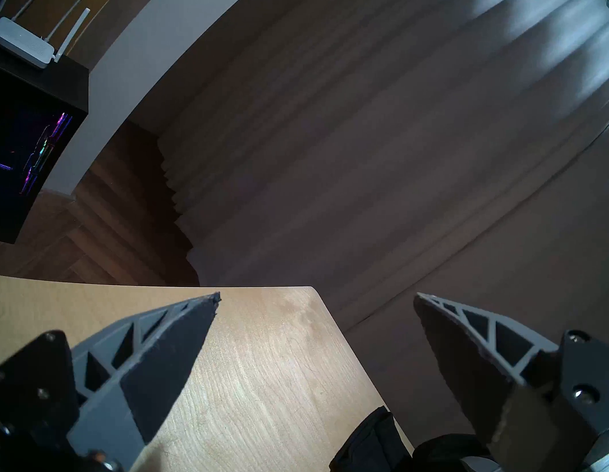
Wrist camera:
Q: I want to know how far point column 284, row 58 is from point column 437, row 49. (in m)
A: 0.850 m
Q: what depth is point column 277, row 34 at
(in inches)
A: 62.4 in
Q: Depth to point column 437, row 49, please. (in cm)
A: 111.9 cm
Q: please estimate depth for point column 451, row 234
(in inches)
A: 38.5 in
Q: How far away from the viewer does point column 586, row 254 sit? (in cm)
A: 78.3 cm
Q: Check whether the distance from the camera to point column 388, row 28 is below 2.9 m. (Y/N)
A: Y
